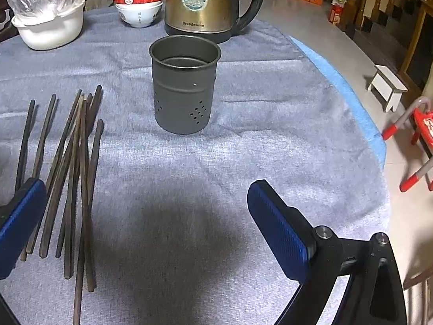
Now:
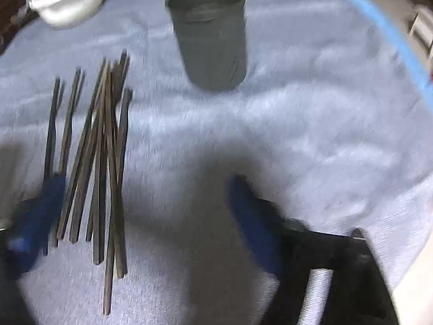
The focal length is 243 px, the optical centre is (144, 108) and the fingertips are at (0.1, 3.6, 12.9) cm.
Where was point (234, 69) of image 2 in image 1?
[200, 115]
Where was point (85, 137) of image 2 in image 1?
[58, 160]
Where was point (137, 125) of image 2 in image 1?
[107, 156]
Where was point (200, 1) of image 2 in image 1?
[178, 52]
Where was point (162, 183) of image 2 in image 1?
[129, 210]
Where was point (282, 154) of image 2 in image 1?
[237, 191]
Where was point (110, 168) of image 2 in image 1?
[82, 191]
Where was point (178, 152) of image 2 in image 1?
[144, 184]
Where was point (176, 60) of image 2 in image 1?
[147, 101]
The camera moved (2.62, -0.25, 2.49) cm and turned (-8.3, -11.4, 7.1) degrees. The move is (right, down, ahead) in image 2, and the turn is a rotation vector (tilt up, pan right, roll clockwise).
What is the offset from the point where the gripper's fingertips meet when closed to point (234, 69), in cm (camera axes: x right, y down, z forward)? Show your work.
Same point in image 1: (200, 115)
Lens distortion: too large to triangulate
Estimated depth ≈ 23.7 cm
Right of the camera ≈ 9.2 cm
Down from the camera ≈ -4.1 cm
From the fingertips = (right, down, depth) - fingertips = (9.2, -4.1, 23.7) - (0.1, 3.6, 12.9) = (9.1, -7.7, 10.8) cm
Between the fingers? no
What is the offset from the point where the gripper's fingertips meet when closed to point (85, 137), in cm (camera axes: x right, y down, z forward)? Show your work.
Same point in image 1: (58, 160)
Lens distortion: too large to triangulate
Estimated depth ≈ 27.1 cm
Right of the camera ≈ -6.8 cm
Down from the camera ≈ 3.3 cm
From the fingertips = (right, down, depth) - fingertips = (-6.8, 3.3, 27.1) - (0.1, 3.6, 12.9) = (-6.9, -0.3, 14.2) cm
Between the fingers? no
